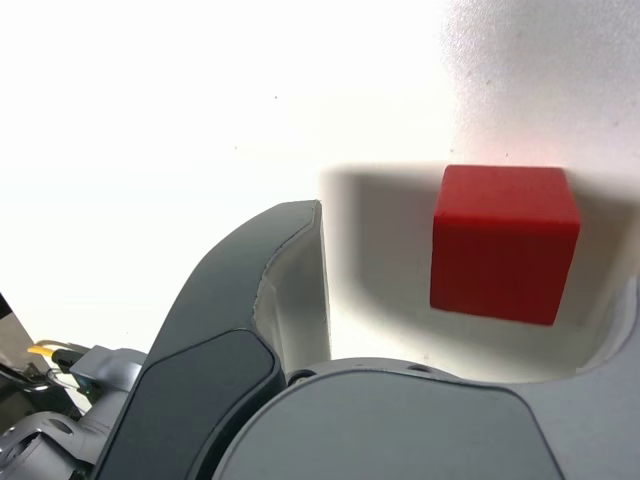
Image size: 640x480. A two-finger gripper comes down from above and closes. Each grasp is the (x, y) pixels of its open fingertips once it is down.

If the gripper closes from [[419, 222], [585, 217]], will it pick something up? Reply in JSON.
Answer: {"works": true}

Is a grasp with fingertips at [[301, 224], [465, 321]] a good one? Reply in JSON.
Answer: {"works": false, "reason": "misses"}

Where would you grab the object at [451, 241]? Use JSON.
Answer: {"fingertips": [[411, 218], [593, 233]]}

